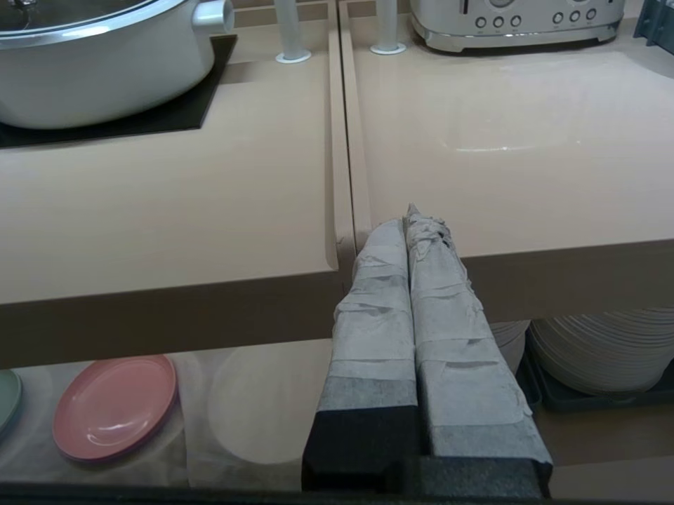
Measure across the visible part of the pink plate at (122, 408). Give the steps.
True span ≈ 19.1 cm
Opposite edges: (55, 415), (174, 403)
Apparent span = √((174 - 55)² + (415 - 403)²) = 120 px
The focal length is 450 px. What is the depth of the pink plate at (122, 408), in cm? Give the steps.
Depth = focal length × true span / apparent span = 450 × 19.1 / 120 = 71.6 cm
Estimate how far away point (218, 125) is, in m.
0.532
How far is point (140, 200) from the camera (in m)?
0.430
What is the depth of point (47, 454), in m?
0.669
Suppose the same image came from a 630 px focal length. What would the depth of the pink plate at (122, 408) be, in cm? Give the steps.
Depth = focal length × true span / apparent span = 630 × 19.1 / 120 = 100.3 cm
